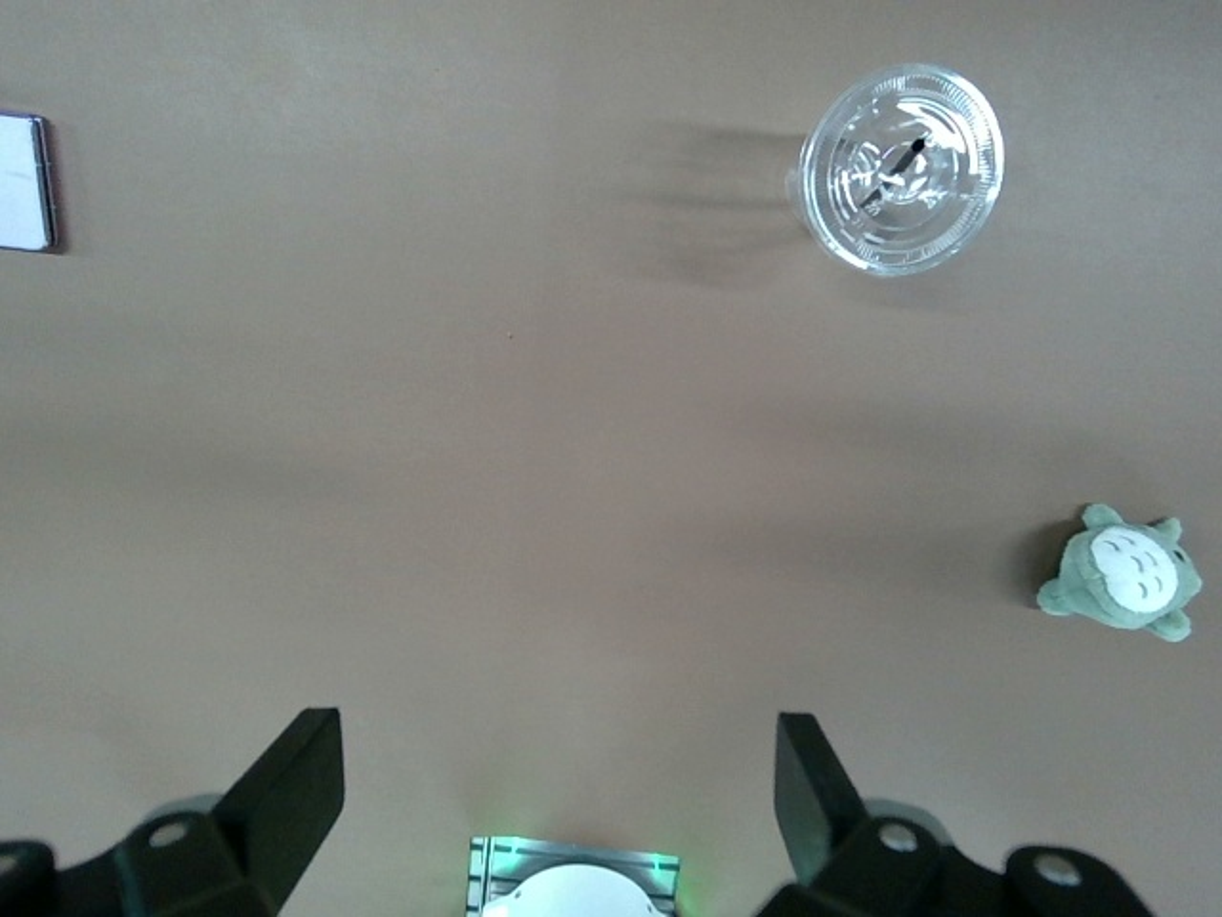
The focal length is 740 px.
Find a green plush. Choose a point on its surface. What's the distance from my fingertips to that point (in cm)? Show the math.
Where the fingertips would meet: pixel (567, 730), depth ≈ 16.4 cm
Green plush: pixel (1127, 577), depth ≈ 52.0 cm
Forward = object depth - fingertip depth = 52.0 - 16.4 = 35.6 cm
Right of the fingertips ≈ 37.4 cm
Down from the fingertips ≈ 2.3 cm
Distance = √(forward² + right² + down²) = √(35.6² + 37.4² + 2.3²) = 51.7 cm
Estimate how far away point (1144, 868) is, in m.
0.68
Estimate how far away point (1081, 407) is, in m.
0.55
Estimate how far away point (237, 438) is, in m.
0.56
